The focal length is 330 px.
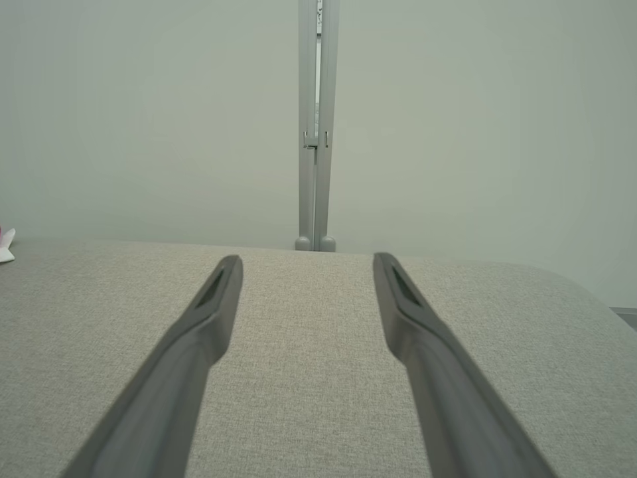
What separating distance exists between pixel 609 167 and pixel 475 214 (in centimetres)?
27.4

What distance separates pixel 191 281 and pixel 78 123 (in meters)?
0.58

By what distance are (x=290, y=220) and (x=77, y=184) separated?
0.54 m

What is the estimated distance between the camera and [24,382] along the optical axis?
0.26m

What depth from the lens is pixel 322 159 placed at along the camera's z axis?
72.8 cm

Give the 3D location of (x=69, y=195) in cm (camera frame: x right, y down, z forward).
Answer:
(-63.3, -11.1, 77.4)

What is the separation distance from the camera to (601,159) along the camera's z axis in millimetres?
691

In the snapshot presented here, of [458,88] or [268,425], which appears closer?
[268,425]

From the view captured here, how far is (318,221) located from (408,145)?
26.2cm

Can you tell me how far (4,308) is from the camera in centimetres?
34.1

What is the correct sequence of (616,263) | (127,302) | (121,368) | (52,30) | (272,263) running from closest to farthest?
(121,368) < (127,302) < (272,263) < (52,30) < (616,263)

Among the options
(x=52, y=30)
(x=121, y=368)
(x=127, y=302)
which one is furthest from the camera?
(x=52, y=30)

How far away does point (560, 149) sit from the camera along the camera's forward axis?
0.69 m

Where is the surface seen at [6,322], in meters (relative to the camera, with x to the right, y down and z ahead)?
(-0.338, 0.091, 0.320)

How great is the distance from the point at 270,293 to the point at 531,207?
2.138 ft

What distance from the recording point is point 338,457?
0.746ft

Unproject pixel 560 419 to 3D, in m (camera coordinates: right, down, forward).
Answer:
(0.191, 0.143, 0.264)

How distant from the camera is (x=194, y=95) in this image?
671 mm

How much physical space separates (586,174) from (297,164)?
0.61 meters

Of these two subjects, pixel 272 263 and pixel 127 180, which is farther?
pixel 127 180

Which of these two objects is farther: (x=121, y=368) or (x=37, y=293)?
(x=37, y=293)

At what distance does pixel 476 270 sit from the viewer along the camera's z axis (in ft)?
1.55

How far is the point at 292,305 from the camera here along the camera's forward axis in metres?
0.37
